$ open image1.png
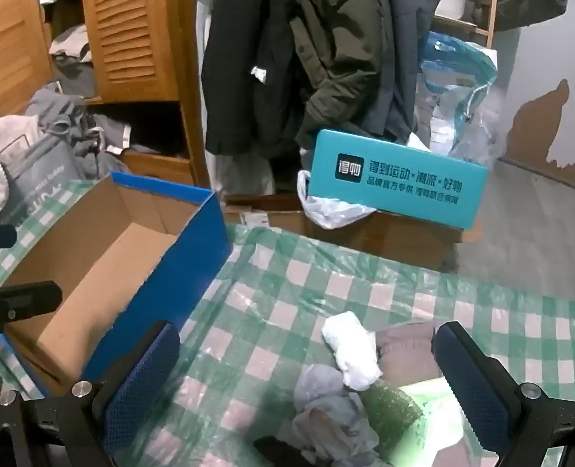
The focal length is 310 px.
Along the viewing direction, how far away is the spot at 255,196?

Approx. 36.3 in.

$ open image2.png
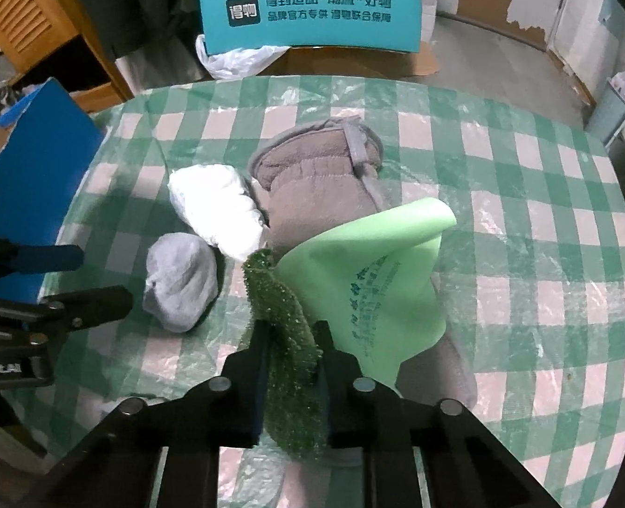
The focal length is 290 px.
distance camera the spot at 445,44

Approx. 33.7 in.

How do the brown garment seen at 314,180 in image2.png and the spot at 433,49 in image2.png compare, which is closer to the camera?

The brown garment seen at 314,180 in image2.png.

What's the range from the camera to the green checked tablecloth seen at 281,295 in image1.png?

Approx. 15.4 in.

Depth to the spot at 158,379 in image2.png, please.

Approx. 6.7 in.

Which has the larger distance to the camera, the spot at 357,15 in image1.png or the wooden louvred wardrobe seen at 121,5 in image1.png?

The wooden louvred wardrobe seen at 121,5 in image1.png.

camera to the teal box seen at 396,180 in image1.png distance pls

Approx. 21.6 in.

